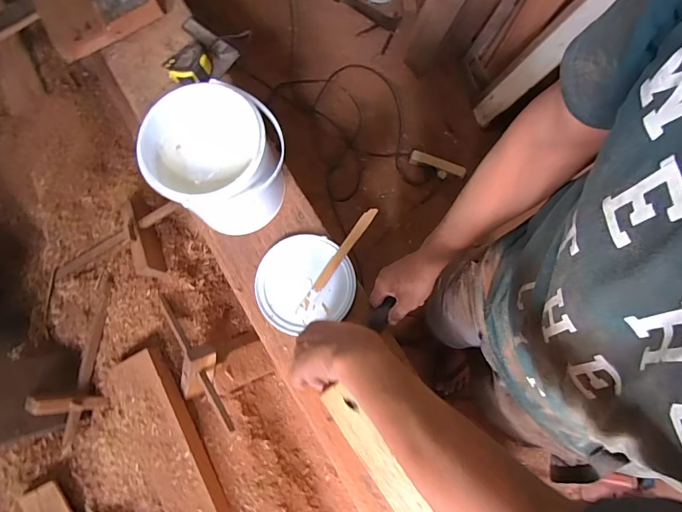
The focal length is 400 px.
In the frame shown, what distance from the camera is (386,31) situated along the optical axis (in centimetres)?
173.2

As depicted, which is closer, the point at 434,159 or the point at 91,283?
the point at 91,283

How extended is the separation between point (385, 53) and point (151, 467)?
1.654 meters

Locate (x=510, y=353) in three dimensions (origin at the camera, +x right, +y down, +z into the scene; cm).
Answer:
(23.4, 13.5, 54.6)

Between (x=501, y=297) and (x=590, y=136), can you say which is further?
(x=501, y=297)

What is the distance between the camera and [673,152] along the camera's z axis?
224 mm

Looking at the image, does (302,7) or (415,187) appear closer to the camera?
(415,187)

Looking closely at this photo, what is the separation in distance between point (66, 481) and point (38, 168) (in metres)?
0.710

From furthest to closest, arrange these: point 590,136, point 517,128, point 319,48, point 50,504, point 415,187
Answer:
point 319,48
point 415,187
point 50,504
point 517,128
point 590,136

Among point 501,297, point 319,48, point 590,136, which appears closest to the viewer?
point 590,136

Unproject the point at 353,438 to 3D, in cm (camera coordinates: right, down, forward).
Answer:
(1.5, 20.8, 44.7)

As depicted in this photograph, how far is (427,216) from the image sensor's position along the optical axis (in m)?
1.478

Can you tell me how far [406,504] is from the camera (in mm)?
429

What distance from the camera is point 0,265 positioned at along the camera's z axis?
104.1 centimetres

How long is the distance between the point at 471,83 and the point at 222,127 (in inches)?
52.02

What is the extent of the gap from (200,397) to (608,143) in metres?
0.803

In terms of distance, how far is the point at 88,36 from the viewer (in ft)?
2.591

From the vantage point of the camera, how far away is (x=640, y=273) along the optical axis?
0.810 ft

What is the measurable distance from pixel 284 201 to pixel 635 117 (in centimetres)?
57.5

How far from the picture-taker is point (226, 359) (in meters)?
0.819

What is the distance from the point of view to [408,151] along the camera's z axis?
5.089 feet

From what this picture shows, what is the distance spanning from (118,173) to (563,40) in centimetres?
131.4

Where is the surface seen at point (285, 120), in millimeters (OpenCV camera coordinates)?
(-211, -518, 1555)
